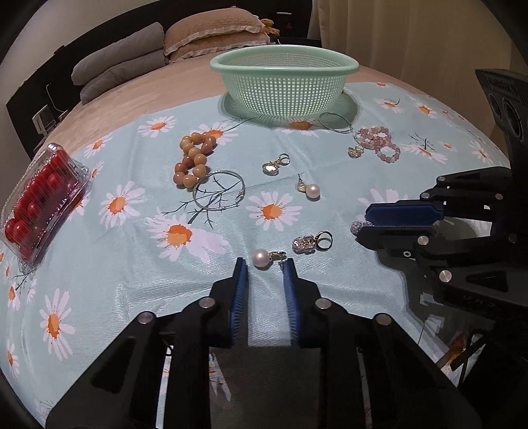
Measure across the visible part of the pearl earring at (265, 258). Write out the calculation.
Actual span ≈ 2.1 cm
Opposite edges: (251, 258), (286, 258)
Span in pixels = 286 − 251 = 35 px
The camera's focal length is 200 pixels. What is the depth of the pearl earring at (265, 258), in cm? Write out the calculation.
Distance from the camera = focal length × actual span ÷ span in pixels = 200 × 2.1 ÷ 35 = 12.0 cm
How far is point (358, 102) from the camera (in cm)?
26.9
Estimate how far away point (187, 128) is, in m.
0.231
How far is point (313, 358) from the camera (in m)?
0.087
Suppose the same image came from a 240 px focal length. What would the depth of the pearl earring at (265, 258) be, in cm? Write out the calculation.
Distance from the camera = focal length × actual span ÷ span in pixels = 240 × 2.1 ÷ 35 = 14.4 cm
